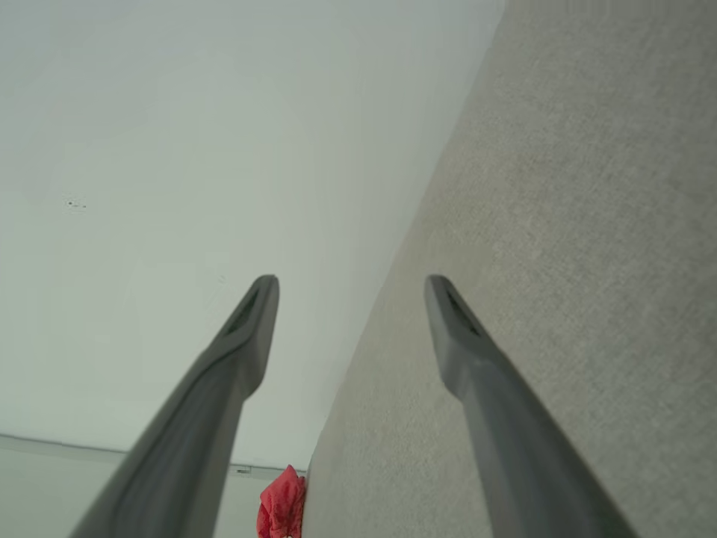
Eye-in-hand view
(1) Estimate how far from the lens the spot at (287, 456) is. Answer in cm. No need to be exact. Tell me briefly.
Solution: I'd say 105 centimeters.
(2) Does the spot at (253, 485) lie farther from the camera than the spot at (429, 205)? Answer yes or no.
Solution: Yes
(3) i need the depth for the spot at (258, 258)
Answer in cm. No need to be exact. Tell me briefly.
Solution: The depth is 69 centimeters.
(4) What margin of depth does the spot at (149, 193) have over the spot at (608, 224) in cm? No need to be exact. Tell me briefly.
Solution: Close to 44 centimeters.
(5) Let me know the depth of the spot at (1, 412). Answer in cm. No need to be exact. Tell me briefly.
Solution: Depth: 89 centimeters.
(6) In the actual world, the spot at (258, 258) is how far from the spot at (149, 193) in cm? No need to be exact. Tell me briefly.
Solution: Somewhere around 22 centimeters.
(7) How far are the spot at (429, 205) and the spot at (1, 412) from each other in cm? No need to be exact. Tell me briefly.
Solution: It comes to 122 centimeters.
(8) How far is the spot at (253, 485) away from the spot at (608, 224) in cm? No need to be exact. Tell me briefly.
Solution: Roughly 115 centimeters in a straight line.
